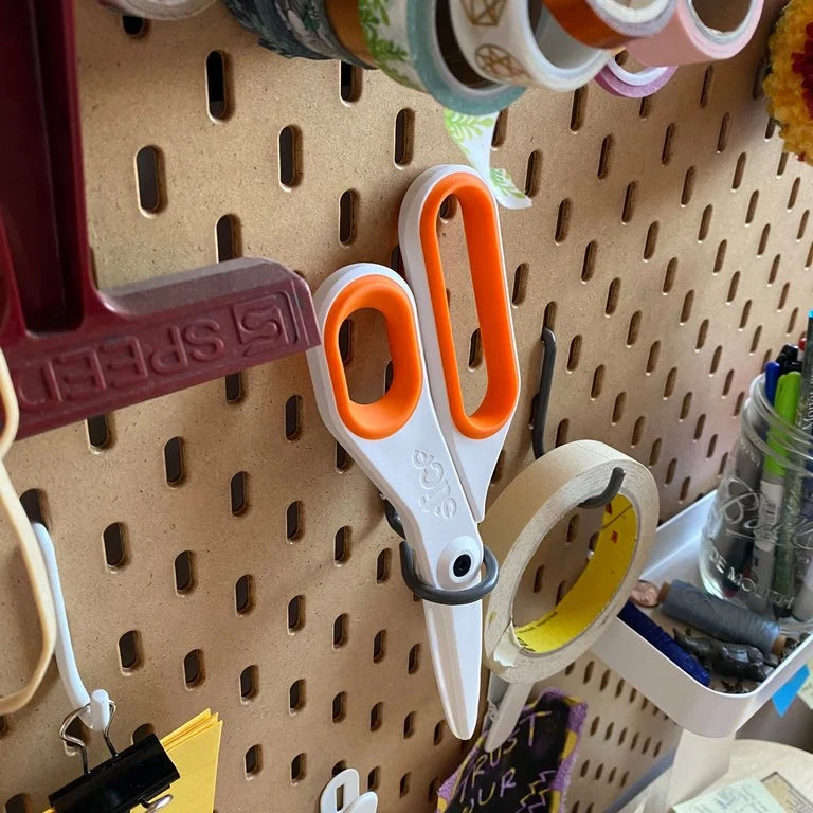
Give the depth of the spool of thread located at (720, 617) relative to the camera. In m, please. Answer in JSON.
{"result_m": 0.63}
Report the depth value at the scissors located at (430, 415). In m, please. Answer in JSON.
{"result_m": 0.47}
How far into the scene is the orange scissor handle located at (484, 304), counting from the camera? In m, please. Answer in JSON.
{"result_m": 0.48}
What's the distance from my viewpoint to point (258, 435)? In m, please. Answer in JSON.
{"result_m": 0.46}
